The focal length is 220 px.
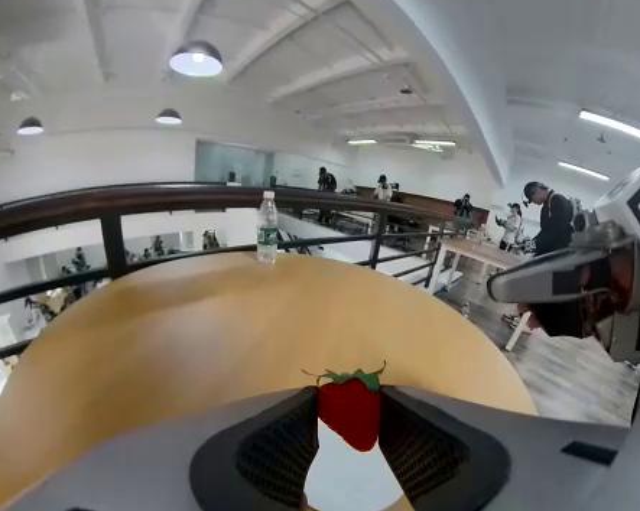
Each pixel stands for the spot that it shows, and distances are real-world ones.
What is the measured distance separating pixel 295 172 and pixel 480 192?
539.7cm

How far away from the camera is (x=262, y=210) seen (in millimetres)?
679

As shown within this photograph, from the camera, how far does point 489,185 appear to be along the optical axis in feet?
15.336

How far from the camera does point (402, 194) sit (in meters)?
5.974

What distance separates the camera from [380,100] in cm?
448.1

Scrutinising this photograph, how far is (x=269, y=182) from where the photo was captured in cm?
686.1

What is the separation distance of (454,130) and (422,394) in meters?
6.334

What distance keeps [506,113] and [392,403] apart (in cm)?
519.3

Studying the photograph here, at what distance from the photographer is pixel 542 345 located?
148.4cm

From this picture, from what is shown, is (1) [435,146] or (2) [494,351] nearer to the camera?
(2) [494,351]

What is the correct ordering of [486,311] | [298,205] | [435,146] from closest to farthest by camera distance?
[298,205] → [486,311] → [435,146]

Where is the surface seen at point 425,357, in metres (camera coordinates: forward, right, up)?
(0.347, 0.194, -0.189)

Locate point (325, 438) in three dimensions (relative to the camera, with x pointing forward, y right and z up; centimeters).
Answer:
(19.6, 0.1, -20.5)

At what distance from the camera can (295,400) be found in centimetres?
7.8

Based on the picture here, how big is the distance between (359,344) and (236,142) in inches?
260.48

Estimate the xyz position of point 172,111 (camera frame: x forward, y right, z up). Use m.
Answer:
(3.758, -3.089, 3.008)

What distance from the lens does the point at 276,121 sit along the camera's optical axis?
6.084 meters

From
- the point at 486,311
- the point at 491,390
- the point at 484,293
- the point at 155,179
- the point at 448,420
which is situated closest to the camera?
the point at 448,420

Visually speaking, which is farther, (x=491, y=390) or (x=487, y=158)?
(x=487, y=158)

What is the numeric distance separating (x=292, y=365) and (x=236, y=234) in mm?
5385

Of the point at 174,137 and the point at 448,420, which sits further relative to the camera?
the point at 174,137

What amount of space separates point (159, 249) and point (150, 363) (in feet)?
17.222

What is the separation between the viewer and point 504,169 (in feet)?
12.521
